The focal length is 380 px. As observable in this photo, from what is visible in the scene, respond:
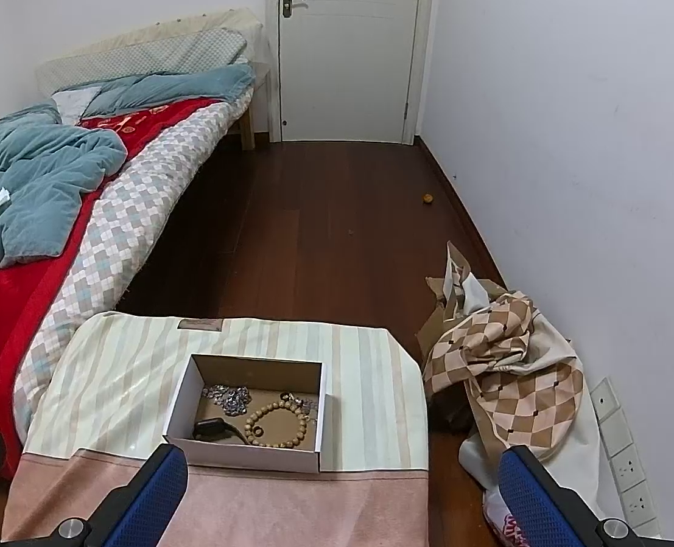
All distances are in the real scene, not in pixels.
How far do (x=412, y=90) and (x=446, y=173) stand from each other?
70.1 cm

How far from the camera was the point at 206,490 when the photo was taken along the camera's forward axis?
14.88 inches

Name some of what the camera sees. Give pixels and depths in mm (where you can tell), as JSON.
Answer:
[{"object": "wooden bead bracelet", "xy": [277, 425]}, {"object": "silver chain", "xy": [228, 399]}, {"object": "white cardboard box", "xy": [246, 455], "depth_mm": 373}]

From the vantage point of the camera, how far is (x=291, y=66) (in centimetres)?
202.6

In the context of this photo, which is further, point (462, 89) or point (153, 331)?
point (462, 89)

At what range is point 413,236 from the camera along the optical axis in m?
1.583

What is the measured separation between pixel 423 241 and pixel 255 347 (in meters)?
1.154

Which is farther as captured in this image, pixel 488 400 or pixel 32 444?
pixel 488 400

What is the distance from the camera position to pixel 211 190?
6.055 feet

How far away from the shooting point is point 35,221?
2.115 ft

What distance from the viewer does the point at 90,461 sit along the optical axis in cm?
37.1

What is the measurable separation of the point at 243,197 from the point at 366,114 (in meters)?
1.031

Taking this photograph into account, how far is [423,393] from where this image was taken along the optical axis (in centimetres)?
48.9

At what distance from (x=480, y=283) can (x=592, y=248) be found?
0.378m

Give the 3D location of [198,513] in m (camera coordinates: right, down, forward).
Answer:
(-0.167, 0.274, 0.354)

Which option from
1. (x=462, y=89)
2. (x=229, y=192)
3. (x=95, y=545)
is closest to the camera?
(x=95, y=545)

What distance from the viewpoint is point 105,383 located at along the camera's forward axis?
476mm

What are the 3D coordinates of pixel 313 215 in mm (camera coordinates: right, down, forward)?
(-105, -261, 1674)
